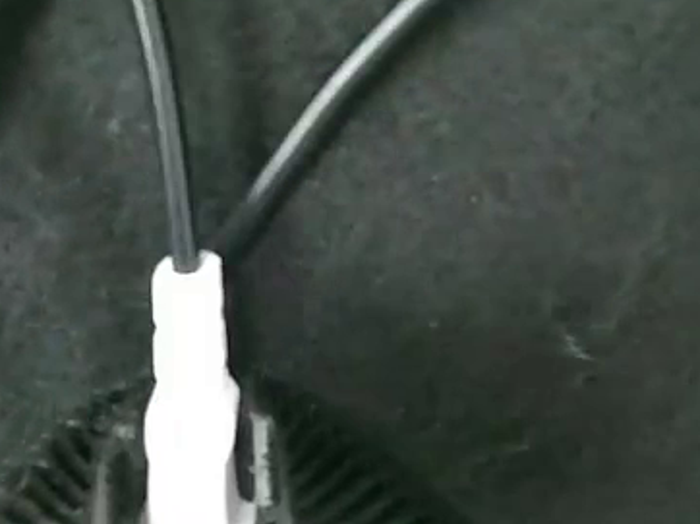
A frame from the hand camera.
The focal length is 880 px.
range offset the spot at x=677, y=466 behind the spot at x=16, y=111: 1.1 inches
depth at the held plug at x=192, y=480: 4.3 inches
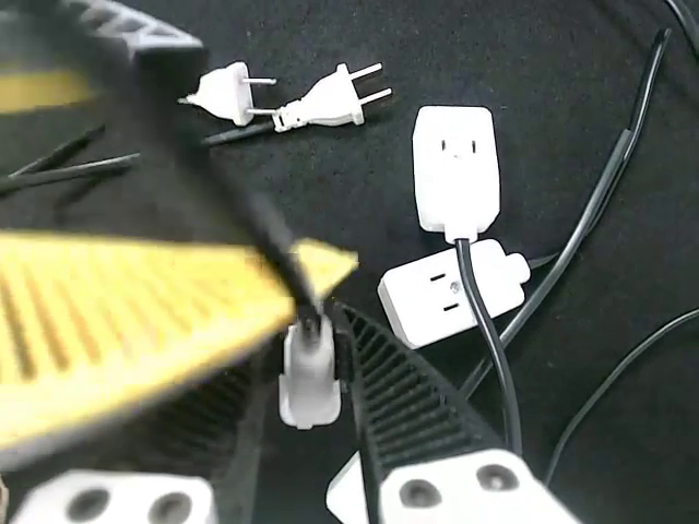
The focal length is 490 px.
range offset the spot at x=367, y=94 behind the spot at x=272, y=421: 1.3 inches
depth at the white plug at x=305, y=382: 4.7 inches
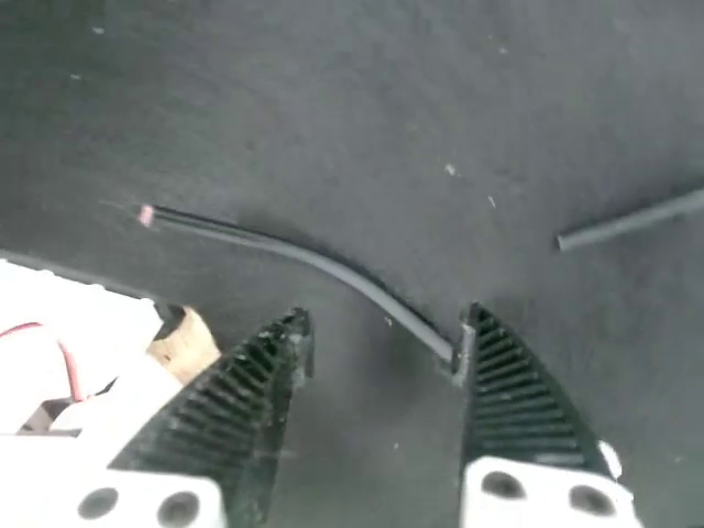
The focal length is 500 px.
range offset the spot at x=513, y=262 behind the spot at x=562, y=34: 1.1 inches
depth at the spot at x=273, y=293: 5.8 inches
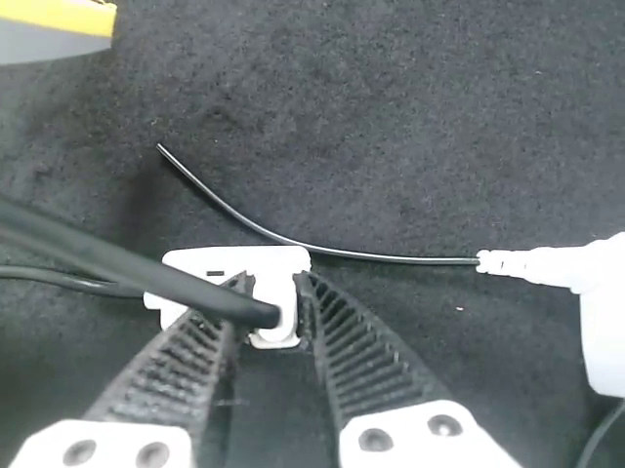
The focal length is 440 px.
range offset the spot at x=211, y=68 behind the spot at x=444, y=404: 3.8 inches
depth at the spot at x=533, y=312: 6.1 inches
